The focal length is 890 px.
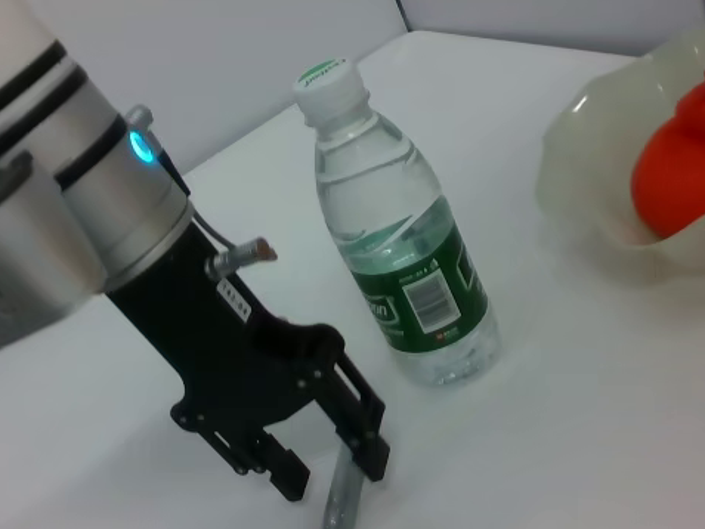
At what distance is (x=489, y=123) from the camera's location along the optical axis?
0.722 meters

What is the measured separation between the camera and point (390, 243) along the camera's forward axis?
431 mm

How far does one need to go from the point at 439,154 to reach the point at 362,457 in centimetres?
34.4

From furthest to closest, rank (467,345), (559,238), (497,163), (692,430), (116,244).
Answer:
(497,163), (559,238), (467,345), (692,430), (116,244)

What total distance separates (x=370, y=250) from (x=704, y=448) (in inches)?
6.72

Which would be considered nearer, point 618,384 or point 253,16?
point 618,384

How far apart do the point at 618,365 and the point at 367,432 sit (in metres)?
0.128

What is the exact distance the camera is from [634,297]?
479 millimetres

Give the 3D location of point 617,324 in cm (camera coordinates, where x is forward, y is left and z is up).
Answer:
(46.8, -13.6, -3.1)

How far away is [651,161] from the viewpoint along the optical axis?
0.487 meters

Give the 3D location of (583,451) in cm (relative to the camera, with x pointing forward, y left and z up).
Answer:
(40.9, -10.4, -8.5)

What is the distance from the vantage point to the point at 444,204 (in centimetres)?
44.6

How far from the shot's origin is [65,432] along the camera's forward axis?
1.996ft

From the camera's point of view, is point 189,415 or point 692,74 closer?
point 189,415

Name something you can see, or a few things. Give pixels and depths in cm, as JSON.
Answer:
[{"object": "bottle", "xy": [399, 232], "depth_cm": 42.9}]

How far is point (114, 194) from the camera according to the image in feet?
1.098

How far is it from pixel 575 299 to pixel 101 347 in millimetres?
371

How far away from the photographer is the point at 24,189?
0.271m
